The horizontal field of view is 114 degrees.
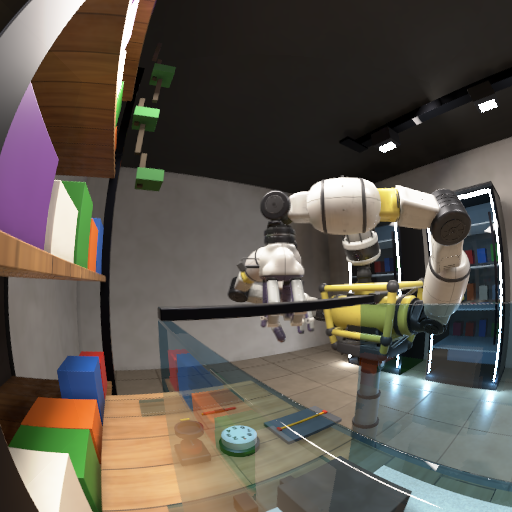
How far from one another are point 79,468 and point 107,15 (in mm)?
946

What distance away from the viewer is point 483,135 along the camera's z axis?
2.243 m

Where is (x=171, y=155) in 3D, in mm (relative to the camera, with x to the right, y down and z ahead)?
(-1228, -1461, 3399)

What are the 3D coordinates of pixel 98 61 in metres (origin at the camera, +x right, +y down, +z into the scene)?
(-0.418, -0.516, 0.450)

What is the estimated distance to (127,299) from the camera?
345.5cm

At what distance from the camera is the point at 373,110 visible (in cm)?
232.5

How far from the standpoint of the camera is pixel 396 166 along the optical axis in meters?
3.629

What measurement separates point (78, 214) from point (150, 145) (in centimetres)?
304.8

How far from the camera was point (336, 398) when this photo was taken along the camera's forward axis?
249.7 centimetres

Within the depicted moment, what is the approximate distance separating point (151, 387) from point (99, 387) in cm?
246.0

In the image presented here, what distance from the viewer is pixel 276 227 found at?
651 millimetres

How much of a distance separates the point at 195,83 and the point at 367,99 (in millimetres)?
1740

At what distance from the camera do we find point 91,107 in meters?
0.631

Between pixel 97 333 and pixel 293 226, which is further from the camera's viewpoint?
pixel 293 226

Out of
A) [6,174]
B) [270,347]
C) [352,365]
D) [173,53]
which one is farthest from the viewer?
[270,347]

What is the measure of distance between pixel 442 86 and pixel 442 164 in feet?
6.100

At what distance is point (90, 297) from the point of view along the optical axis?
3.179 meters

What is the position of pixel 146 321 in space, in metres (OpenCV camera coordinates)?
(-1.656, 0.991, 3.556)

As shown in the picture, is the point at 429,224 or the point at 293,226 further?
the point at 293,226

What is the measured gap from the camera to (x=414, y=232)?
3.337 m

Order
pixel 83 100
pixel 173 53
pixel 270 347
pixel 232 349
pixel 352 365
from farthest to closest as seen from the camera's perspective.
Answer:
pixel 270 347 → pixel 232 349 → pixel 352 365 → pixel 173 53 → pixel 83 100

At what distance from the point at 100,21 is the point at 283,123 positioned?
8.851ft

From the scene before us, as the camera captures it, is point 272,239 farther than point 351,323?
No
